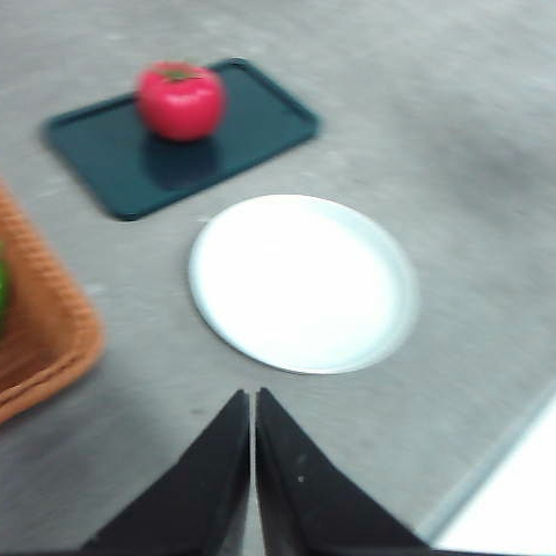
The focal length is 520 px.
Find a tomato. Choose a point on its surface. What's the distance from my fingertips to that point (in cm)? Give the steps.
Where the fingertips would meet: pixel (257, 404), depth ~ 12.3 cm
Tomato: pixel (182, 100), depth ~ 50.8 cm
Ahead = object depth - fingertip depth = 50.8 - 12.3 = 38.5 cm
Right of the fingertips ~ -6.9 cm
Down from the fingertips ~ -20.2 cm
Distance = sqrt(ahead**2 + right**2 + down**2) = sqrt(38.5**2 + (-6.9)**2 + (-20.2)**2) = 44.0 cm
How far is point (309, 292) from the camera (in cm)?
45.0
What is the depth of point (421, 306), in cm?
45.8
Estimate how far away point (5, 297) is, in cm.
38.9
